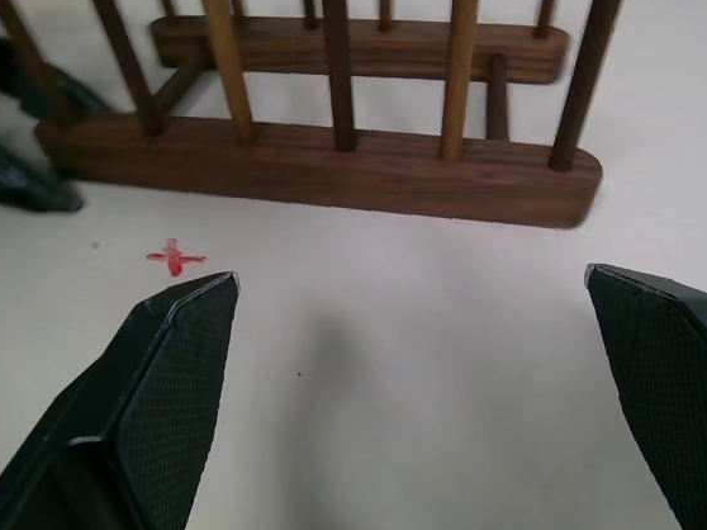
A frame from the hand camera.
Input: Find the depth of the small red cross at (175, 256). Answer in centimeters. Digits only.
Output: 18.3
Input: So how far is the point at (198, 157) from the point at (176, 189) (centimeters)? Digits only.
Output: 2.4
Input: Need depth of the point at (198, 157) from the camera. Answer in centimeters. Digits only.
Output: 19.0
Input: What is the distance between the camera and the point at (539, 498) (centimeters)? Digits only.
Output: 11.5
